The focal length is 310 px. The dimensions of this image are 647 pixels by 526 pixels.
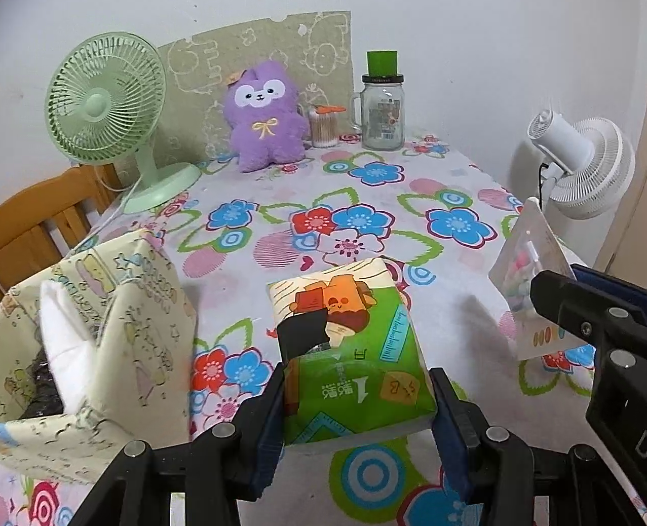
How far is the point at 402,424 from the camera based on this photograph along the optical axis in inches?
3.51

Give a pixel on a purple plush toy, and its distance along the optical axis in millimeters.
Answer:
(263, 117), 486 millimeters

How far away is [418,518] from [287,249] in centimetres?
26.7

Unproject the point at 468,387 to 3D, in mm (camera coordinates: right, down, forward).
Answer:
(96, 83, 181)

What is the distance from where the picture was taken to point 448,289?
9.96 inches

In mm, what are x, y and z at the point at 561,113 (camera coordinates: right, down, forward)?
(653, -454, 620)

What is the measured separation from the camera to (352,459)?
0.16m

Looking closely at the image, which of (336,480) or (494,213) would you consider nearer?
(336,480)

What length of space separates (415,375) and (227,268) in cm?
25.5

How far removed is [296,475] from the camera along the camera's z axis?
0.15 meters

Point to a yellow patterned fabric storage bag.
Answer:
[81, 352]

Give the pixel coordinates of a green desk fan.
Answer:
(105, 105)

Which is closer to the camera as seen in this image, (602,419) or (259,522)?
(602,419)

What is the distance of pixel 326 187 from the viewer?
1.412ft

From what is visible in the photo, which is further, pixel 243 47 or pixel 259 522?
pixel 243 47

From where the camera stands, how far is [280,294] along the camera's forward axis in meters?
0.13

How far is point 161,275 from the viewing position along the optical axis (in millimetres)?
204

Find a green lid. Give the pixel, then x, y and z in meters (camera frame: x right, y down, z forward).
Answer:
(383, 64), at (0.089, -0.338, 0.441)

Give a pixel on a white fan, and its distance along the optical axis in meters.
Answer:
(581, 165), 0.512 meters

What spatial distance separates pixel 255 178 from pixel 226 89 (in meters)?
0.24

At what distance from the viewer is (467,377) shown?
0.19 m

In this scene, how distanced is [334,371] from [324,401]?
0.01m

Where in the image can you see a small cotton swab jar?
[324, 127]
